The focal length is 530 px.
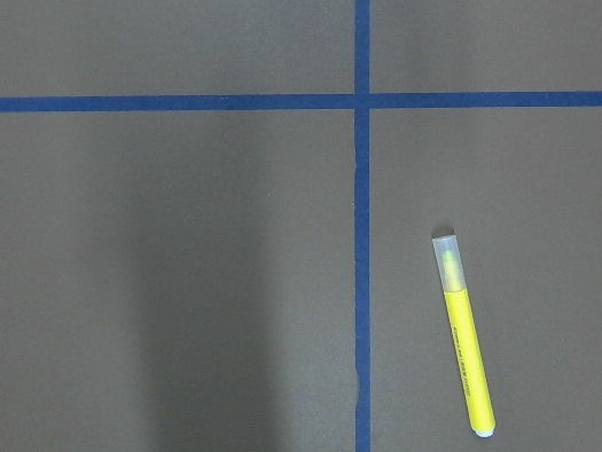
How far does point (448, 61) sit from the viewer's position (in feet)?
1.136

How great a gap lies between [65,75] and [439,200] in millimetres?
267

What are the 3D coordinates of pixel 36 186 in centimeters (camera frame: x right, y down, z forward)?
(-18.1, -2.7, 36.7)

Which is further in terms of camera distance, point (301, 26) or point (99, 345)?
point (99, 345)

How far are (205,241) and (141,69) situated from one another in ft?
0.407

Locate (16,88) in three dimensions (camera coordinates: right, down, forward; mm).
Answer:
(-193, -93, 363)

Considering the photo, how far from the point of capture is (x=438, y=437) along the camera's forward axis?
1.197 ft

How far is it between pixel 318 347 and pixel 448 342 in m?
0.089

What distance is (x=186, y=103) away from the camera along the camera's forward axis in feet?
1.173

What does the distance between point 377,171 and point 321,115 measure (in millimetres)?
54

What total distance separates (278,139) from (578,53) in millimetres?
209

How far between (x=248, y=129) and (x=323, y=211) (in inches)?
2.98

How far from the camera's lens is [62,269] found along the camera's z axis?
0.371m

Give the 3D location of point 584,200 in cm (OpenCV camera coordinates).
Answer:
(19.1, -1.7, 34.8)

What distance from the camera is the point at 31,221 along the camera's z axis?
369mm

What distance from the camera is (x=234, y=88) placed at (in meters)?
0.355

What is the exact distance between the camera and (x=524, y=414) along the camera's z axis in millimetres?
361

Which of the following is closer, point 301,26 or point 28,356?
point 301,26

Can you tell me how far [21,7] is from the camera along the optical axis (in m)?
0.359

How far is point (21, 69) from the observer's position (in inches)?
14.25

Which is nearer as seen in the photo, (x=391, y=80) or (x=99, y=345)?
(x=391, y=80)
